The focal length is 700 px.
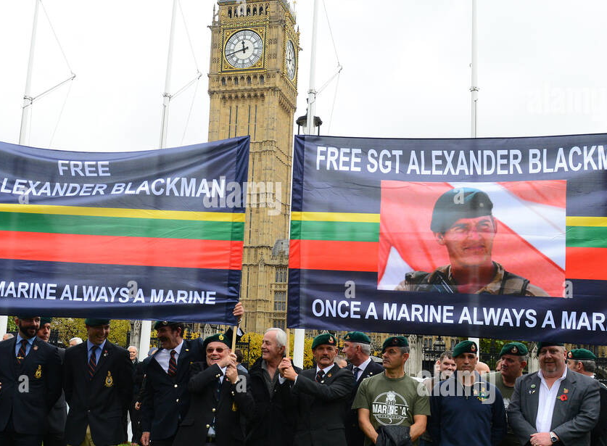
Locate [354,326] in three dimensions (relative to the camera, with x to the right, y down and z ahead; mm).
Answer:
(560, 1157, 7916)

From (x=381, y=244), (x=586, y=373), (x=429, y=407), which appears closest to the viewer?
(x=429, y=407)

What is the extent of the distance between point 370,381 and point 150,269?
2762 mm

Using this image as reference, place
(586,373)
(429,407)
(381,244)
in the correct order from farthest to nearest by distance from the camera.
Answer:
(586,373), (381,244), (429,407)

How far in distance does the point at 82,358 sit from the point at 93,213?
1715 mm

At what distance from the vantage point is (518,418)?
712 cm

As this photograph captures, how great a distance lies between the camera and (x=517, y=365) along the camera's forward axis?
8.32 meters

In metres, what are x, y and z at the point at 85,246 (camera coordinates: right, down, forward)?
(-2.52, 0.27, 7.98)

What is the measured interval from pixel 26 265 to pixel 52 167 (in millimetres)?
1233

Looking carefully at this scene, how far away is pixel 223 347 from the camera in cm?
689

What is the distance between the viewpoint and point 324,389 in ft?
22.6

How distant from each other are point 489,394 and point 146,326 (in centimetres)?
610

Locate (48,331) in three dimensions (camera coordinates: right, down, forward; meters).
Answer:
(-3.67, 1.56, 9.86)

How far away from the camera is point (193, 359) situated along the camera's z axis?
294 inches

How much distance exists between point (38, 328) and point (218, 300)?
85.3 inches

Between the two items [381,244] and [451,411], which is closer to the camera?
[451,411]

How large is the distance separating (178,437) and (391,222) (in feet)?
11.3

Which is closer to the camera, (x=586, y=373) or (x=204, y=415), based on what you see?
(x=204, y=415)

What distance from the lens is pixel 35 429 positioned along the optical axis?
282 inches

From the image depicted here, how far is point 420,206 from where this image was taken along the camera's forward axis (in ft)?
27.5

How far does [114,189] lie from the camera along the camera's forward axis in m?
8.23

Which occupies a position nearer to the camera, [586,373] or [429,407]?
[429,407]

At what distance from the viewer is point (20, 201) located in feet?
26.6
